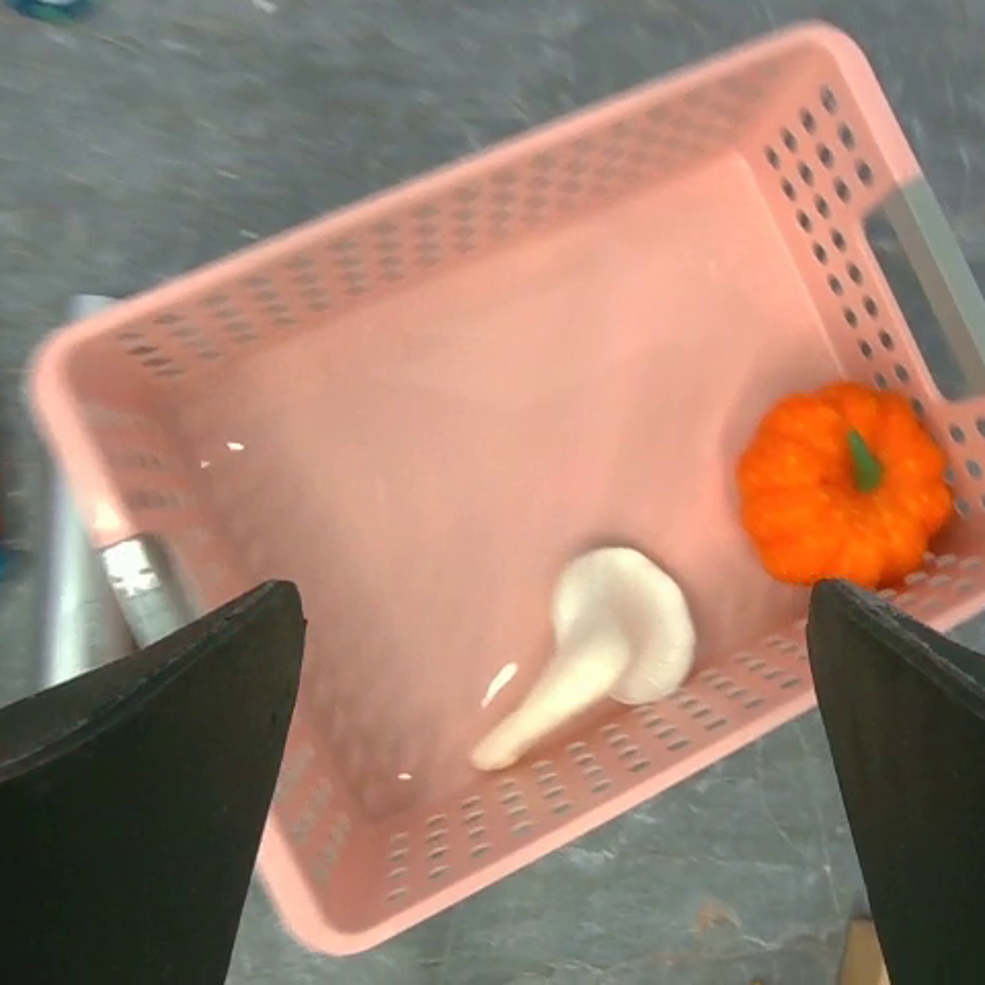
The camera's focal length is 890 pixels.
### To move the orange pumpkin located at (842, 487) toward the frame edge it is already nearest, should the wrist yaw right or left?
left

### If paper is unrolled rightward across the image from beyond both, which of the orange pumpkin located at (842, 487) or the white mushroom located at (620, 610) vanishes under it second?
the orange pumpkin

